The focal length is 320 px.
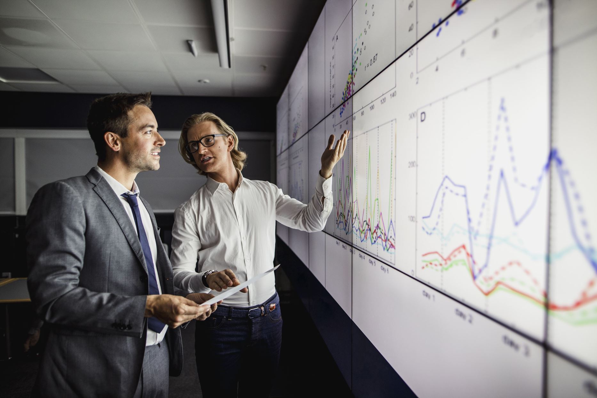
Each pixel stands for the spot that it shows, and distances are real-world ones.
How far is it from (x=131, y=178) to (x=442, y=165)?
108 centimetres

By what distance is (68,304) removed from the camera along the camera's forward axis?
0.90 meters

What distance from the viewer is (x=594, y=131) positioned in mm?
434

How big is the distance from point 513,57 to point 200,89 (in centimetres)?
425

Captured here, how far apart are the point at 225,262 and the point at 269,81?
310cm

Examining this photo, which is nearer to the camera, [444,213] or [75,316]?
[444,213]

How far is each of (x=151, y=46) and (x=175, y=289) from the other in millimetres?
2457

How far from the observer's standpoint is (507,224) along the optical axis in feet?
1.92

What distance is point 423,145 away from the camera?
0.85 m

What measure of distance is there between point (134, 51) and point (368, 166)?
2811 mm

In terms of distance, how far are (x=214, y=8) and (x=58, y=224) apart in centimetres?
168

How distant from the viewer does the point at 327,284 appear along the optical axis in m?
1.79

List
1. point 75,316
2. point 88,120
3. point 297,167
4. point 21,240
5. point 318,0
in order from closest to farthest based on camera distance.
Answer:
point 75,316 < point 88,120 < point 318,0 < point 297,167 < point 21,240

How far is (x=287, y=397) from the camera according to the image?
7.54 ft

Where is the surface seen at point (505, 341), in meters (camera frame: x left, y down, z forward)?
(-0.38, 0.26, 0.60)

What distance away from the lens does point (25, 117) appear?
172 inches

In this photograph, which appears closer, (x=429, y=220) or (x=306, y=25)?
(x=429, y=220)

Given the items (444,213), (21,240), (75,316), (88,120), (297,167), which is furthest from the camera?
(21,240)

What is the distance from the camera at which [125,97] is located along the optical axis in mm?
1216

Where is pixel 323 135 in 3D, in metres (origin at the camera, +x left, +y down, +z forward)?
(-0.14, -0.36, 1.82)

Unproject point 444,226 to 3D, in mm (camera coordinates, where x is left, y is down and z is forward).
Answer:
(-348, 65, 774)

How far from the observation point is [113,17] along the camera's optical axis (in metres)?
2.37

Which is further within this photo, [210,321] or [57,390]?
[210,321]
